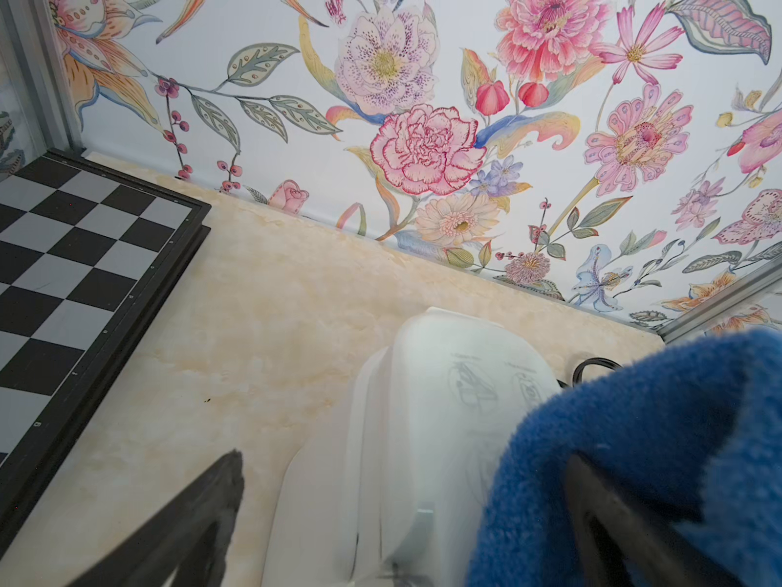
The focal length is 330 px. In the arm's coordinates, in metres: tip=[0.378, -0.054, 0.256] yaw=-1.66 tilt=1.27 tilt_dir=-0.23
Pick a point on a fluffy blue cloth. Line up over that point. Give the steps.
Fluffy blue cloth: at (734, 426)
Where the gripper would land: (370, 498)
Offset right in the image ≈ 0.042 m
Offset up in the image ≈ -0.004 m
Image right, in the arm's axes = (cos(yaw), sin(yaw)) = (cos(-1.66), sin(-1.66)) = (-0.089, -0.996)
Image up, in the arm's axes = (-sin(yaw), cos(yaw)) = (0.996, -0.089)
Move = offset right * image right + offset up * image up = 0.042 * (-0.089, -0.996) + (-0.004) * (0.996, -0.089) = (-0.008, -0.041) m
Goal = tip + move = (0.378, -0.054) + (-0.008, -0.041) = (0.370, -0.095) m
Distance to move = sqrt((-0.008)^2 + (-0.041)^2) = 0.042 m
Lined up to begin with (within 0.02 m)? 0.042 >= 0.02, so no
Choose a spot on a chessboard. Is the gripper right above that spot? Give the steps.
Chessboard: at (69, 249)
Where the gripper would land: (370, 498)
Offset right in the image ≈ -0.236 m
Offset up in the image ≈ 0.196 m
Image right, in the arm's axes = (cos(yaw), sin(yaw)) = (cos(-1.66), sin(-1.66)) = (-0.089, -0.996)
Image up, in the arm's axes = (-sin(yaw), cos(yaw)) = (0.996, -0.089)
Move = offset right * image right + offset up * image up = -0.236 * (-0.089, -0.996) + 0.196 * (0.996, -0.089) = (0.216, 0.218) m
Goal = tip + move = (0.378, -0.054) + (0.216, 0.218) = (0.594, 0.164) m
Distance to move = sqrt(0.216^2 + 0.218^2) = 0.307 m
Lined up (within 0.02 m)? 0.307 >= 0.02, so no
